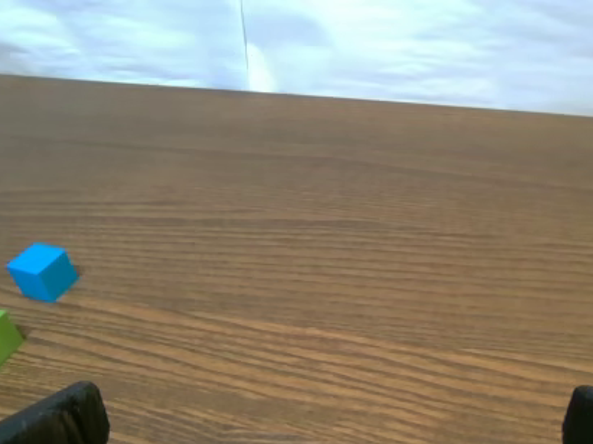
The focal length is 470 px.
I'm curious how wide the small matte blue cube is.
35 mm.

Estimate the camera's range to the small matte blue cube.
303 mm.

